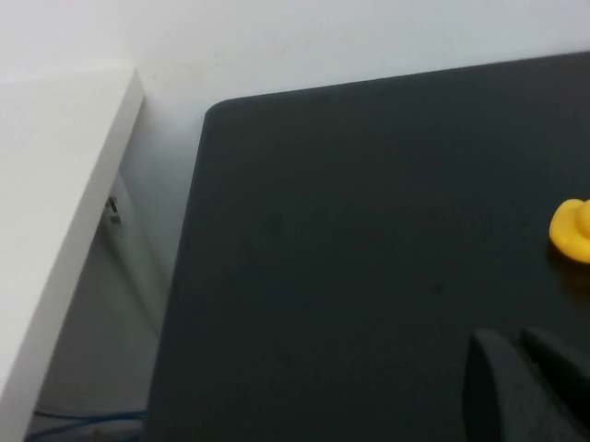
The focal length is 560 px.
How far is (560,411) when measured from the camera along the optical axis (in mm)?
87

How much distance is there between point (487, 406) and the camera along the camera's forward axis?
0.090 meters

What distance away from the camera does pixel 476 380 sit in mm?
103

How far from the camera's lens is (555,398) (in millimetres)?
90

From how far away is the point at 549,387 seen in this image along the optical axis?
0.305ft

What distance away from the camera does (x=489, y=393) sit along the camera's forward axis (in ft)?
0.302

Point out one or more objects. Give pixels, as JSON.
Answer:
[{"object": "duck", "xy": [572, 231]}]

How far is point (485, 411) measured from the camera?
0.294 ft
